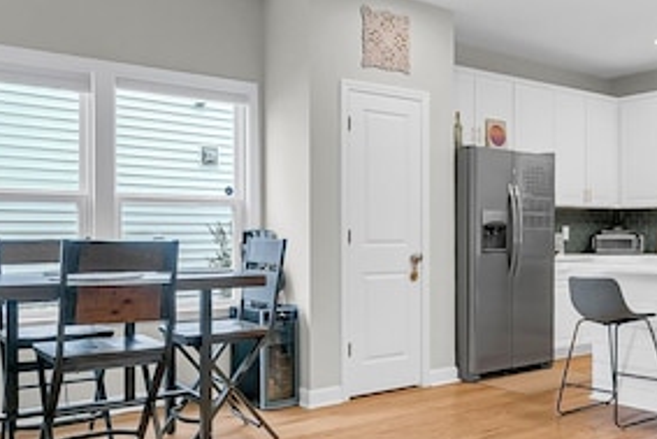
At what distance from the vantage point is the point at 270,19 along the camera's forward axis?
5.28m

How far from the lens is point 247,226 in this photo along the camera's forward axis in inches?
207

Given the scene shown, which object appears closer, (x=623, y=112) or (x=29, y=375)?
(x=29, y=375)

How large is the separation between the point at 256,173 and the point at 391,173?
91 cm

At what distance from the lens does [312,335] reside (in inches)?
189

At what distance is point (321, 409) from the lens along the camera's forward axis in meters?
4.67

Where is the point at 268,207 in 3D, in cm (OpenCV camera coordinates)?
(-38, -7, 526)

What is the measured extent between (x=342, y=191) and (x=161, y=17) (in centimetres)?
153

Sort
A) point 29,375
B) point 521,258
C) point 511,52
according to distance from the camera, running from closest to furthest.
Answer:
point 29,375, point 521,258, point 511,52

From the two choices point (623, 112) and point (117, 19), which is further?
point (623, 112)

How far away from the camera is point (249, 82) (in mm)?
5276

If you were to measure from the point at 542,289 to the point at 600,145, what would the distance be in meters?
1.92

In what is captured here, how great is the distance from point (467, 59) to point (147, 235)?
3.13 m

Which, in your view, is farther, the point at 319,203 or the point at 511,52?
the point at 511,52

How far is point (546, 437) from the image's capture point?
3.78 metres

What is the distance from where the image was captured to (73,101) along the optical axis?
15.6 ft

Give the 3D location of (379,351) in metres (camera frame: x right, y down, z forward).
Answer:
(0.36, 0.90, 5.07)

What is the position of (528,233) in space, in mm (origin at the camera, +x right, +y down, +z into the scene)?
(1565, 108, 5697)

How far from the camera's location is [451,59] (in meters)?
5.50

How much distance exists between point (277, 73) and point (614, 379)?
2934 millimetres

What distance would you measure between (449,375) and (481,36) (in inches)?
109

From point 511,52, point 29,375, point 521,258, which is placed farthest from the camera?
point 511,52

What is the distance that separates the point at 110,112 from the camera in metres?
4.78
